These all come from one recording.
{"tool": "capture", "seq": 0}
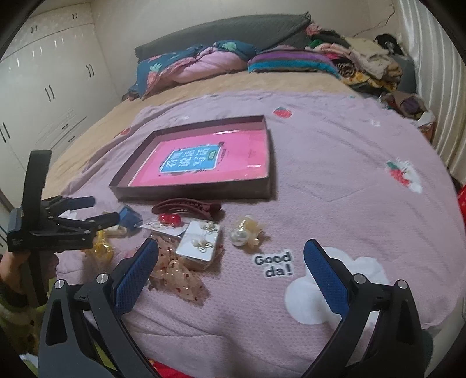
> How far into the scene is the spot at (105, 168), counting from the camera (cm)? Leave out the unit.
43.3
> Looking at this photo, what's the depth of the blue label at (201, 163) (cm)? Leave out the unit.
34.7
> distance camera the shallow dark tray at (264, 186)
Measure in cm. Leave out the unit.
24.3
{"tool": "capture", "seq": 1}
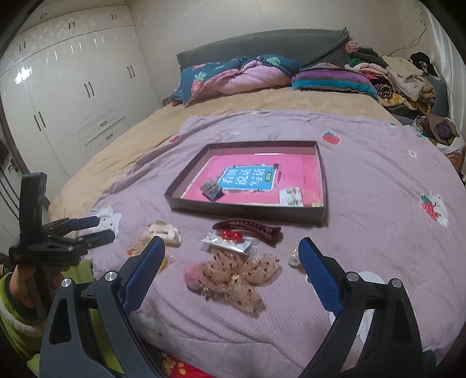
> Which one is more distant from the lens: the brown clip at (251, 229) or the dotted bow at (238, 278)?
brown clip
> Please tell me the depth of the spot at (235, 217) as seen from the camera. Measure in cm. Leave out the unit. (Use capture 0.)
24.6
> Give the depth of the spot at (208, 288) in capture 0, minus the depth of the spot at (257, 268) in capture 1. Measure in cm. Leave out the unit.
-3.8
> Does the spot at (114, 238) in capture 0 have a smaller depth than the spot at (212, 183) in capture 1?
Yes
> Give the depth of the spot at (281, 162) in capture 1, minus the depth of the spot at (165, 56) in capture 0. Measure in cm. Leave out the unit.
-66.7
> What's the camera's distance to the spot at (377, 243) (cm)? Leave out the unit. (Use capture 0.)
16.7
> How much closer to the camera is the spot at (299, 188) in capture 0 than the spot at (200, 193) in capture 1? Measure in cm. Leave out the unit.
13.1
